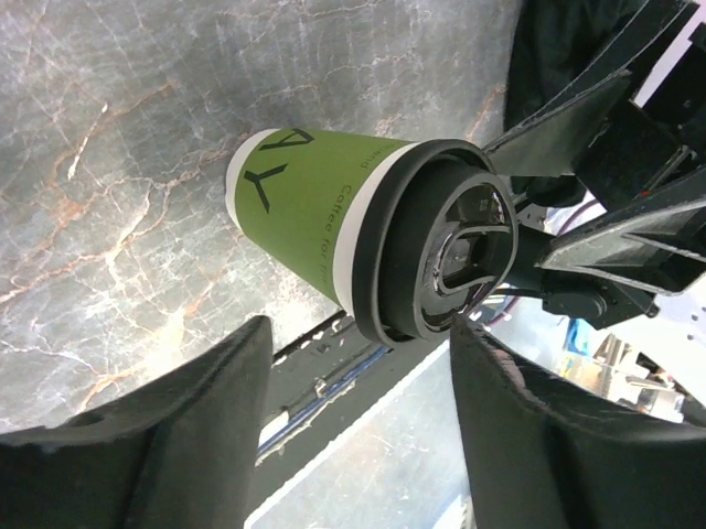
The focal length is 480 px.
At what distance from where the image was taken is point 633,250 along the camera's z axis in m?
0.213

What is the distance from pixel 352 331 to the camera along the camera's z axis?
366 millimetres

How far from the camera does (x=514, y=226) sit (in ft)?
0.648

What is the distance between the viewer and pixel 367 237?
0.539 ft

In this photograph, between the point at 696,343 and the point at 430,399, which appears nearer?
the point at 696,343

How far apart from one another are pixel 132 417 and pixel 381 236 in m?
0.103

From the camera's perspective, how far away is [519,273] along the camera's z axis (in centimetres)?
45.2

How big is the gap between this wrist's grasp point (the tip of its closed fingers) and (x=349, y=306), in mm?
29

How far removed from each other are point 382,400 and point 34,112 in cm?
34.3

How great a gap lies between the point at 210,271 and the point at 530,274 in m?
0.308

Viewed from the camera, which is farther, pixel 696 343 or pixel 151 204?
pixel 696 343

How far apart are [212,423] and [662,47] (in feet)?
0.837

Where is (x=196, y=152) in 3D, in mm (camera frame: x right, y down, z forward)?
(-73, -52, 226)

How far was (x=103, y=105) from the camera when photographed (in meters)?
0.190

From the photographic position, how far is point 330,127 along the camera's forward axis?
0.280m

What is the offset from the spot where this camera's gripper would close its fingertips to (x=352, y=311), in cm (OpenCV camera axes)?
(-0.2, -0.2, 2.9)

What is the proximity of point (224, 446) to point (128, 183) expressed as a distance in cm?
15.0

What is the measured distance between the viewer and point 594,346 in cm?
88.8

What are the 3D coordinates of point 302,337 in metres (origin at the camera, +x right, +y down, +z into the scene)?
(-0.034, 0.050, 0.328)

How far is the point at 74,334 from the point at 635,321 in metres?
0.404

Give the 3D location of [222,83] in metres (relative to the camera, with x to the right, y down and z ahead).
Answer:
(-0.060, -0.084, 0.222)

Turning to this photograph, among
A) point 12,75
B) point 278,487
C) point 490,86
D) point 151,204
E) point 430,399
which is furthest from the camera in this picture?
point 430,399

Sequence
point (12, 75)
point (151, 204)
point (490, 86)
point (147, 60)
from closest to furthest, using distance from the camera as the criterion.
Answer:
point (12, 75), point (147, 60), point (151, 204), point (490, 86)

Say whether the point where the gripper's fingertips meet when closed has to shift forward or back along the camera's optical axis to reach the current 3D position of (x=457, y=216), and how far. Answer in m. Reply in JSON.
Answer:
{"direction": "forward", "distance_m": 0.032}

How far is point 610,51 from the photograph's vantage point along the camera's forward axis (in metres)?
0.239

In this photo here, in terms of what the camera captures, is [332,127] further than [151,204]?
Yes

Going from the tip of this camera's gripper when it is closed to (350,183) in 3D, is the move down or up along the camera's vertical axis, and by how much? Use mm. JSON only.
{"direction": "up", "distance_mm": 49}
